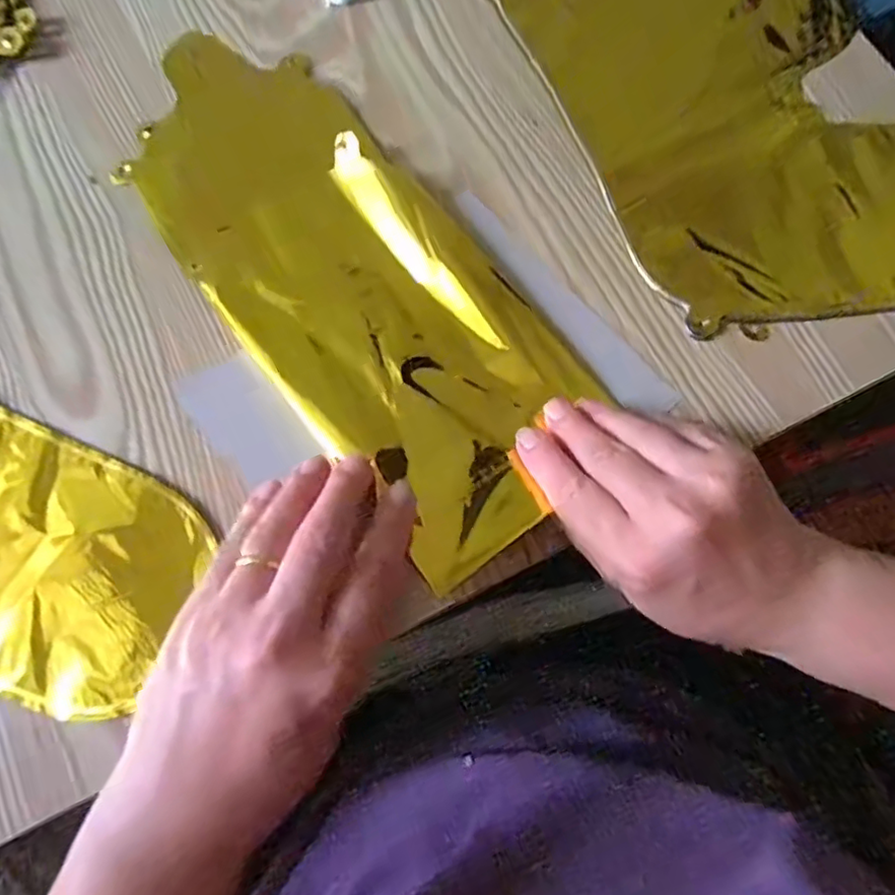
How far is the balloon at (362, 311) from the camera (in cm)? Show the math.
Endpoints: (169, 48), (540, 523)
True span ≈ 31.5 cm
Span in pixels = √((540 − 169)² + (523 − 48)²) = 603 px
Focal length ≈ 620 px
Depth = focal length × true span ÷ span in pixels = 620 × 31.5 ÷ 603 = 32.4 cm
